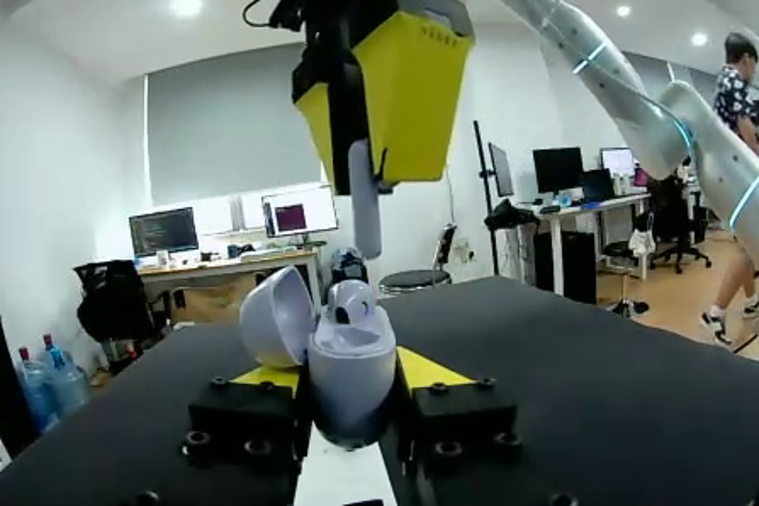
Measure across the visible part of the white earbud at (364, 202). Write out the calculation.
Real size ~ 3.1 cm
Edge pixels: (359, 139), (370, 258)
Size in the image = sqrt((370 - 359)**2 + (258 - 139)**2) = 120 px
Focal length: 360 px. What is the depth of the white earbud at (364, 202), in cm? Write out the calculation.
Distance = focal length * real size / size in the image = 360 * 3.1 / 120 = 9.3 cm
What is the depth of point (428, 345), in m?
0.418
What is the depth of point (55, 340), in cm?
158.3
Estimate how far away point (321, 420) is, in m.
0.091
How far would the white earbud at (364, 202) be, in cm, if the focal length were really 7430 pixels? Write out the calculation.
Distance = focal length * real size / size in the image = 7430 * 3.1 / 120 = 191.9 cm
